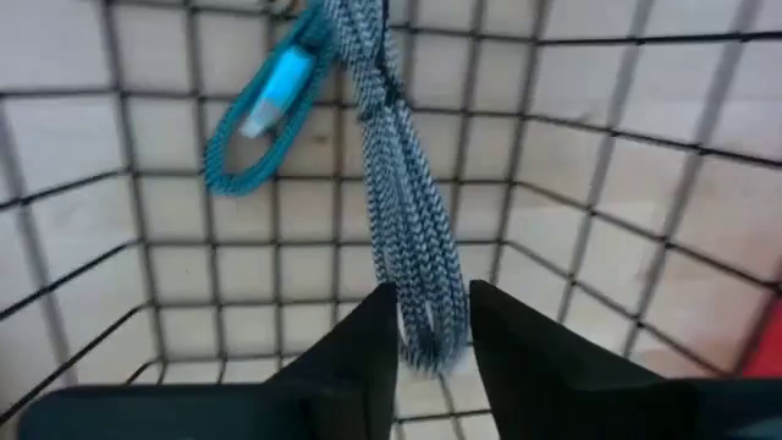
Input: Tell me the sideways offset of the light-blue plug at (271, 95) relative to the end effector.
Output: Roughly 2.0 in to the left for the light-blue plug at (271, 95).
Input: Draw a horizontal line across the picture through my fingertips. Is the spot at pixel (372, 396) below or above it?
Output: In the picture, the spot at pixel (372, 396) is below the fingertips.
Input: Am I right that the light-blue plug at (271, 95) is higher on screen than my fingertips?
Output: Yes.
